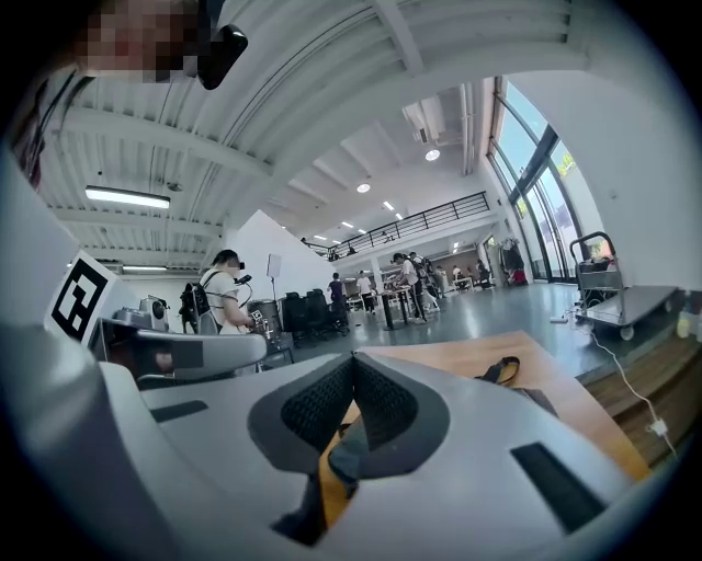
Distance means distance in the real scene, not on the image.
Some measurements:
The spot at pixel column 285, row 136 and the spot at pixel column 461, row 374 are 2.51m apart.
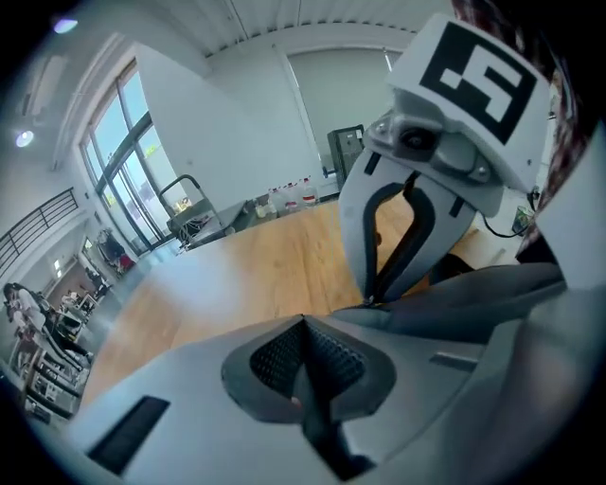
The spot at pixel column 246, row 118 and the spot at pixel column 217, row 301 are 2.62m apart.
